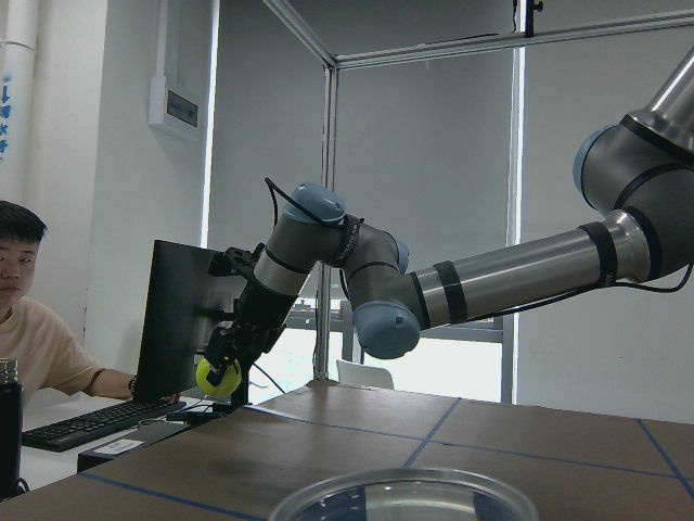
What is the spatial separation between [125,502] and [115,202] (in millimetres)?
1914

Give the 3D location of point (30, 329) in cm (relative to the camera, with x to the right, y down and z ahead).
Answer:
(-85.9, 18.2, 136.4)

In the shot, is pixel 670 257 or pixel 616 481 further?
pixel 616 481

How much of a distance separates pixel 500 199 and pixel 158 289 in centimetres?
187.2

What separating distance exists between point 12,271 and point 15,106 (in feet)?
4.527

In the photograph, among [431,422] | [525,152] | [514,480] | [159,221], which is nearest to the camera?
[514,480]

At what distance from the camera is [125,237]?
232.6cm

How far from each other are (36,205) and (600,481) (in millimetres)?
2353

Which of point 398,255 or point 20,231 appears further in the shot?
point 20,231

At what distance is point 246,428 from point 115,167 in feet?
5.729

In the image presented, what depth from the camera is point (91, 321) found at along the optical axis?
215.0 cm

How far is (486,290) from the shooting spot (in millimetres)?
578

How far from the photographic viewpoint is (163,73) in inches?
97.31

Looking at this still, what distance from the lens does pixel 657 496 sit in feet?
2.269

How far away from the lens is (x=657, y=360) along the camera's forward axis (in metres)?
2.121

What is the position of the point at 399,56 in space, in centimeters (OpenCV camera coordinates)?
(14.5, -56.7, 138.8)

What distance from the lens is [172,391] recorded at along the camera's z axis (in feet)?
3.444

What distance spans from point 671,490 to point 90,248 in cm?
214.2

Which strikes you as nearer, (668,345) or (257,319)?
(257,319)

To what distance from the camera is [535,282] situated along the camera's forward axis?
0.571 m

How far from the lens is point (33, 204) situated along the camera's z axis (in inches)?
87.40

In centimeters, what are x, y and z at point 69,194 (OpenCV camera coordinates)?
(-119.9, -29.3, 217.5)

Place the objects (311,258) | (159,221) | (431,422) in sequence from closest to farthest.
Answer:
(311,258)
(431,422)
(159,221)
